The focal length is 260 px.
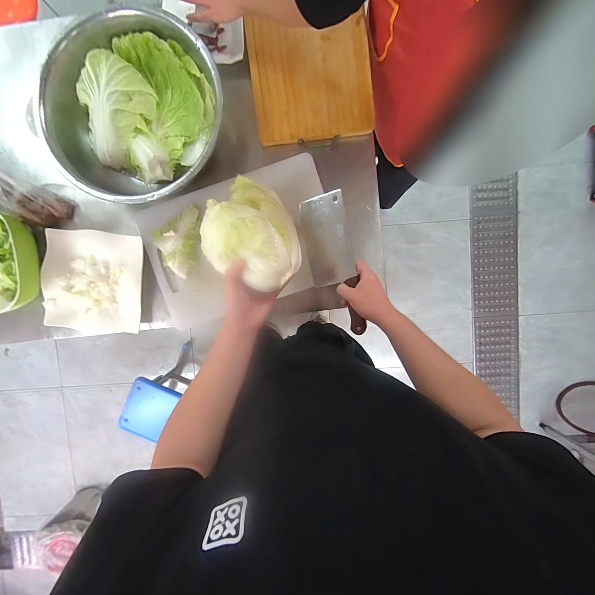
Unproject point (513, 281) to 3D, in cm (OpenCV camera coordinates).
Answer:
(126.8, -9.3, 150.8)

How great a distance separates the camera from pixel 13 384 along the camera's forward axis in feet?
5.121

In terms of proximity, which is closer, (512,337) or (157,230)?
(157,230)

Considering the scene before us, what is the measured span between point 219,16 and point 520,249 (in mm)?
1778

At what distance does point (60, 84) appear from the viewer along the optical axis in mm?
562

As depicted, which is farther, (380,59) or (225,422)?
(380,59)

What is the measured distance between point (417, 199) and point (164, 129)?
4.406 feet

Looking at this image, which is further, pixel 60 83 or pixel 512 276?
pixel 512 276

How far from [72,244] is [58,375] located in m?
1.413

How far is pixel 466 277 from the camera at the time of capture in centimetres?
147.8

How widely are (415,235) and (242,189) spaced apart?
1.216 meters

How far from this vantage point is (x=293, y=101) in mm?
609

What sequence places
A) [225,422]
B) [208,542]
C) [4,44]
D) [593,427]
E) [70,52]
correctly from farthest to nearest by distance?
[593,427], [4,44], [70,52], [225,422], [208,542]

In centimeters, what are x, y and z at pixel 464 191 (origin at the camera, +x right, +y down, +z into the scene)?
(93.7, -59.4, 144.3)

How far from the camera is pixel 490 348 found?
149.3 centimetres

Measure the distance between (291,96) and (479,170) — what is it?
1.344 m

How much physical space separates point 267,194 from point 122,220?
1.407 ft

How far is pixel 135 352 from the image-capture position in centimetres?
150.5

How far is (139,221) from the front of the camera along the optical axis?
25.39 inches

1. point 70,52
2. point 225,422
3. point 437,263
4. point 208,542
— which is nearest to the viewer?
point 208,542

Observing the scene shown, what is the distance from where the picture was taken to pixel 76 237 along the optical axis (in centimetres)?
64.5

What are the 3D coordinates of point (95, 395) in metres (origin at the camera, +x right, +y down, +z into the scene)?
(-1.221, 0.591, 1.554)

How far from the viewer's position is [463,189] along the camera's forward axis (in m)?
1.440
